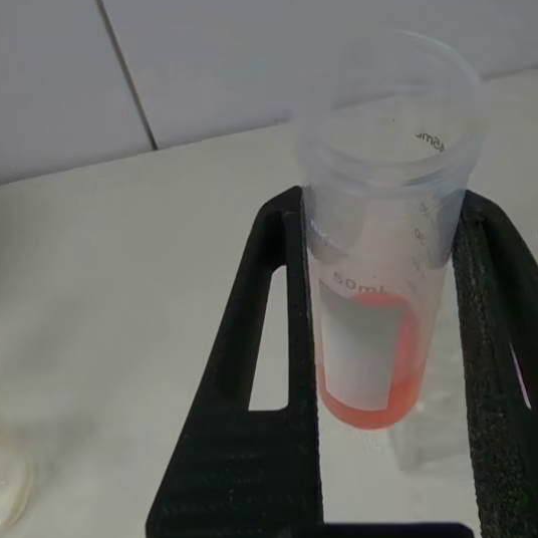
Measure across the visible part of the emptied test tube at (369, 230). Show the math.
Actual size ≈ 2.6 cm
Opposite edges: (308, 236), (456, 224)
Size in pixels = √((456 - 308)² + (236 - 224)²) = 148 px
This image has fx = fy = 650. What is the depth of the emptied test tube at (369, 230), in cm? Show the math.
Distance from the camera = focal length × actual size / size in pixels = 650 × 2.6 / 148 = 11.4 cm
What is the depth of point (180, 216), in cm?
41.3
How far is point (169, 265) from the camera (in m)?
0.39
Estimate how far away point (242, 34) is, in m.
0.41
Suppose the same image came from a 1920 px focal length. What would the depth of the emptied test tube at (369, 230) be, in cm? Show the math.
Distance from the camera = focal length × actual size / size in pixels = 1920 × 2.6 / 148 = 33.7 cm
